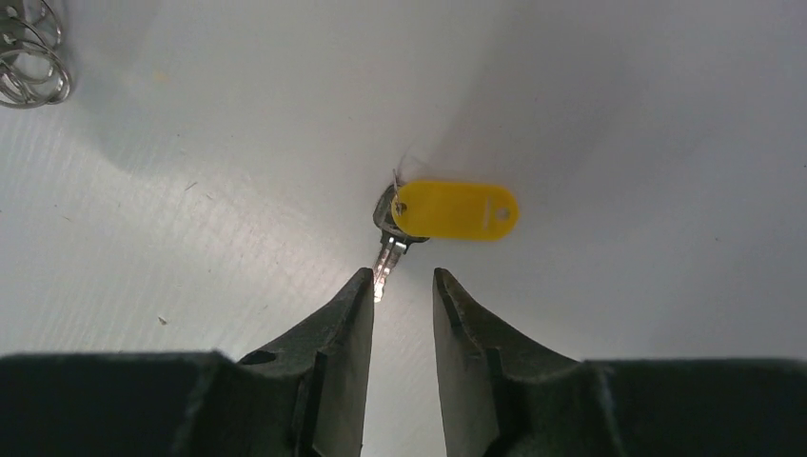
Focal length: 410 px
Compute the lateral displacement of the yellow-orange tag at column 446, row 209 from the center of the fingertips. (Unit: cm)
1.7 centimetres right

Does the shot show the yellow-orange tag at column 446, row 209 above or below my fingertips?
above

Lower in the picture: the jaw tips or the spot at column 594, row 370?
the spot at column 594, row 370

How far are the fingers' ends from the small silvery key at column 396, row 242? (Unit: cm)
1.9 centimetres

